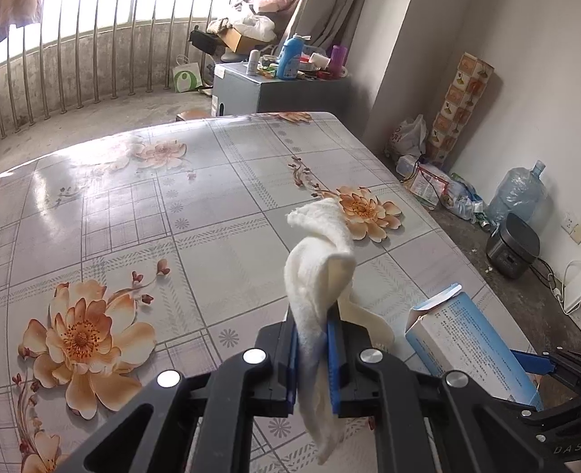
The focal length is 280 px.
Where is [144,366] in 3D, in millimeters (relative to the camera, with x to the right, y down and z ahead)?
(-105, 90, 160)

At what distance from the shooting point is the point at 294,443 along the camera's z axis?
0.143 metres

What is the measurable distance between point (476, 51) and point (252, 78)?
4.472ft

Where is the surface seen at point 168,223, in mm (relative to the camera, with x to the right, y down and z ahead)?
(-121, -13, 256)

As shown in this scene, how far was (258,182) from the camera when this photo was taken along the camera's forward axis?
327mm

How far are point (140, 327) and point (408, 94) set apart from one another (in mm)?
1607

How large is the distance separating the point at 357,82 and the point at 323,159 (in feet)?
3.845

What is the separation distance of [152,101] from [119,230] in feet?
6.164

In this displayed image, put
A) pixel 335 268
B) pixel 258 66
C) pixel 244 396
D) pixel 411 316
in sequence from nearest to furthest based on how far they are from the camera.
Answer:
1. pixel 244 396
2. pixel 335 268
3. pixel 411 316
4. pixel 258 66

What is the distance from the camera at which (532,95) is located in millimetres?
931

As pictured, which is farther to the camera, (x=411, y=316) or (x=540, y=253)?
(x=540, y=253)

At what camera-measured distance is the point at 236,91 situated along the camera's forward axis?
1.001 m

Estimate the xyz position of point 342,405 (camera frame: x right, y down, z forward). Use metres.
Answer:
(0.013, 0.045, 0.063)

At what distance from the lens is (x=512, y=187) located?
108.2cm

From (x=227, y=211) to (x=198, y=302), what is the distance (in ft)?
0.358

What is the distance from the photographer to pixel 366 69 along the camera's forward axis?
1.207 meters

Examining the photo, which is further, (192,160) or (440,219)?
(440,219)

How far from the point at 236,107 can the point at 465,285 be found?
106.1 centimetres

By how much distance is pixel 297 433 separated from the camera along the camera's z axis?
148 mm

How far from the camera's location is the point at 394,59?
1.088 metres

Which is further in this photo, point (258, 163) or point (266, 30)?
point (266, 30)

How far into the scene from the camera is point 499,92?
1.101 m

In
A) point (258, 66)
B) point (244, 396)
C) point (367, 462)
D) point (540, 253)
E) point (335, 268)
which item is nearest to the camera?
point (244, 396)
